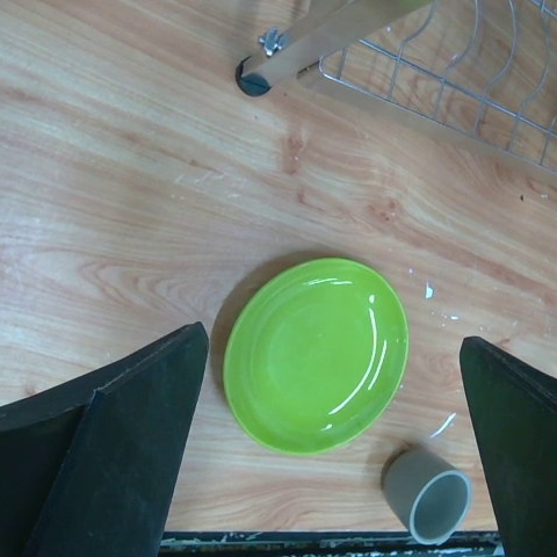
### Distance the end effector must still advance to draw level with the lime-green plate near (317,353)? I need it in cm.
9.8

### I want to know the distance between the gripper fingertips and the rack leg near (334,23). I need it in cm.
13.4

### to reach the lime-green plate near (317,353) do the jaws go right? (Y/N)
N

